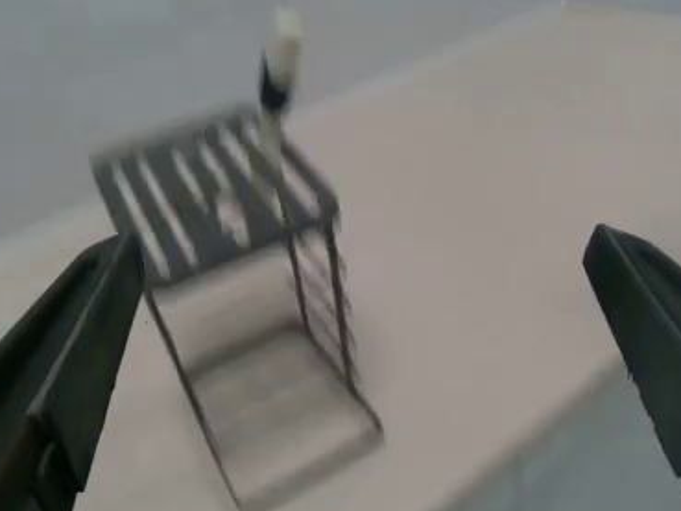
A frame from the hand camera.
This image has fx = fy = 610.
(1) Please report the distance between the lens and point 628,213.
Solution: about 63.6 centimetres
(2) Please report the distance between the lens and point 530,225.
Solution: about 63.0 centimetres
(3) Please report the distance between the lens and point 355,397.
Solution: about 46.1 centimetres
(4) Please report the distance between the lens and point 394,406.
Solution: about 45.8 centimetres
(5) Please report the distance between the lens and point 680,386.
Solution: about 9.5 centimetres
